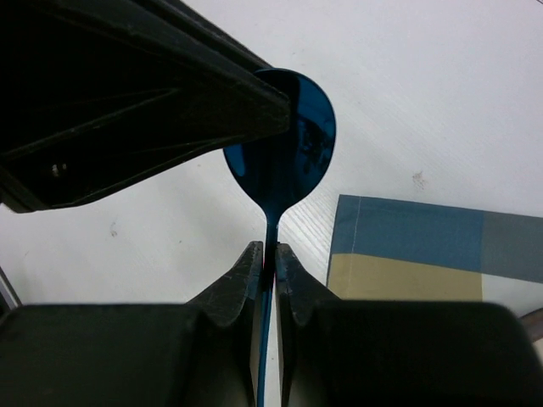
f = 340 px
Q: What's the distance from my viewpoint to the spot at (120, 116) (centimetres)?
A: 9.1
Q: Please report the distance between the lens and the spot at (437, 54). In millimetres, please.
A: 390
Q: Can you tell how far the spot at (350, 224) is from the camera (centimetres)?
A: 35.8
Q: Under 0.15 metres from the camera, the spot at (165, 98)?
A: Yes
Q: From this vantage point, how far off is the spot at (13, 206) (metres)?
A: 0.096
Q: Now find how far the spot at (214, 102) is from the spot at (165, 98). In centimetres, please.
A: 1.3
